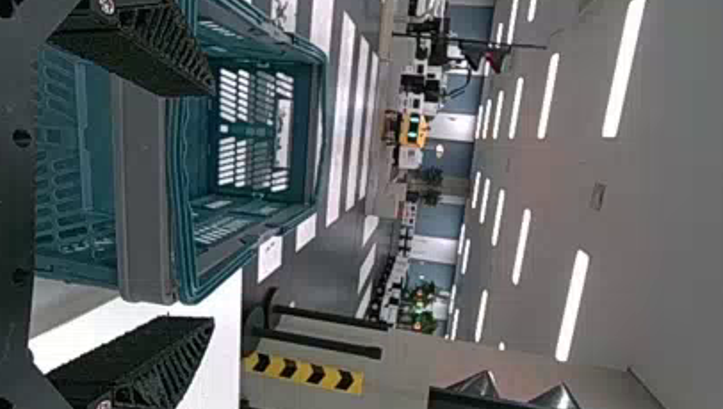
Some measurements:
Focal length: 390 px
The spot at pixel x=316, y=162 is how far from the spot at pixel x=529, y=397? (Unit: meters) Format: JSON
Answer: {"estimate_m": 2.57}
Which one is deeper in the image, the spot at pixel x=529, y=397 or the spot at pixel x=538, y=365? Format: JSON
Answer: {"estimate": "spot at pixel x=538, y=365"}
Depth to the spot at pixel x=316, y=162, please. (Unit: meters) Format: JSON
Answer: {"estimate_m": 0.53}
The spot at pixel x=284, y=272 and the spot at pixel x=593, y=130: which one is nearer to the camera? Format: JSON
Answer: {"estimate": "spot at pixel x=284, y=272"}
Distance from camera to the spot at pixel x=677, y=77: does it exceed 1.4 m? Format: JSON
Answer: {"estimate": true}
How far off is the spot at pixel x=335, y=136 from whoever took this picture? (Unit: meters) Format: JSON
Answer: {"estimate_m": 4.13}
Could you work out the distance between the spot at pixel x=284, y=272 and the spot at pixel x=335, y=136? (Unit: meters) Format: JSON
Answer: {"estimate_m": 1.68}
